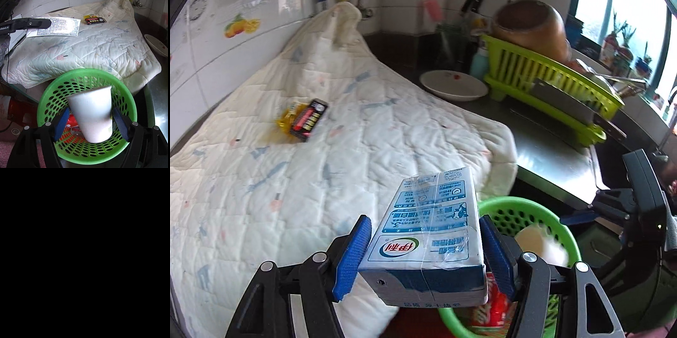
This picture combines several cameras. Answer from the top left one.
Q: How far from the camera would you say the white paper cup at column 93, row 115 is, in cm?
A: 9.4
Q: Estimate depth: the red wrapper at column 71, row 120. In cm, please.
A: 24.5
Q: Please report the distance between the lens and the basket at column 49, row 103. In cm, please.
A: 23.5
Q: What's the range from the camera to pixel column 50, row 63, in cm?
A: 23.4
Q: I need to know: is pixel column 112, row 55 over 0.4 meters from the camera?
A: No
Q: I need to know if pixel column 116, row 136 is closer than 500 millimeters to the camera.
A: Yes
